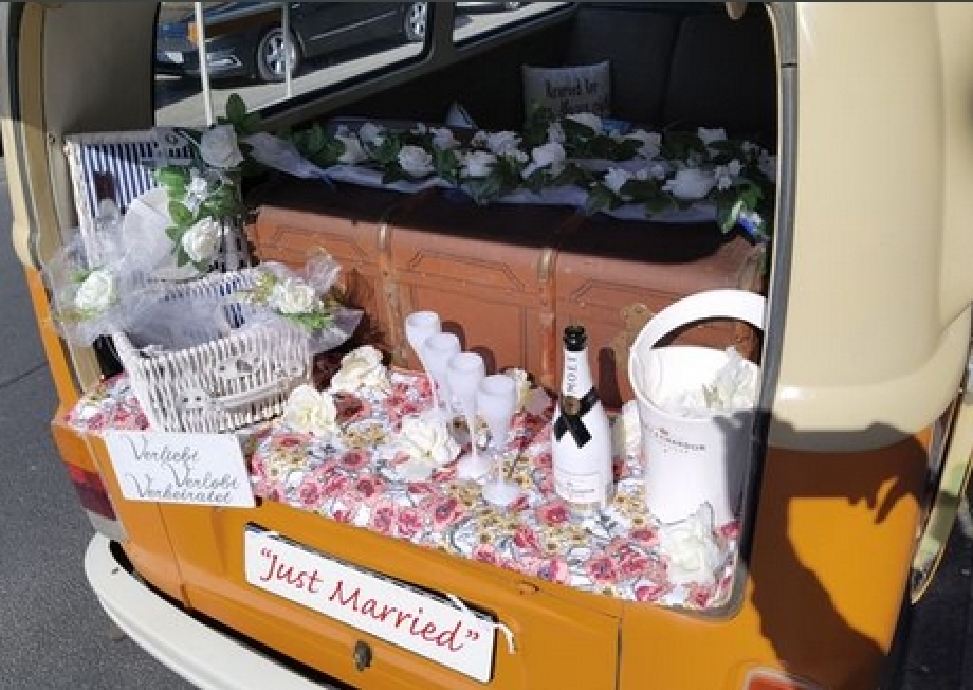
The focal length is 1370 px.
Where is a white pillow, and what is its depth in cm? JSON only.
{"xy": [570, 89], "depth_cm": 488.0}
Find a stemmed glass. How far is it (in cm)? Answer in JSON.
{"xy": [500, 430], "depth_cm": 229.4}
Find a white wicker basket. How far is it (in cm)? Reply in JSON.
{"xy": [216, 367], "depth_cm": 244.4}
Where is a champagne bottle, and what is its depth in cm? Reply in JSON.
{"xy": [580, 432], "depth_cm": 221.4}
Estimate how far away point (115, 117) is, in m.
2.713
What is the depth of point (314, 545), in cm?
236.2
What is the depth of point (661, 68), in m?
5.138
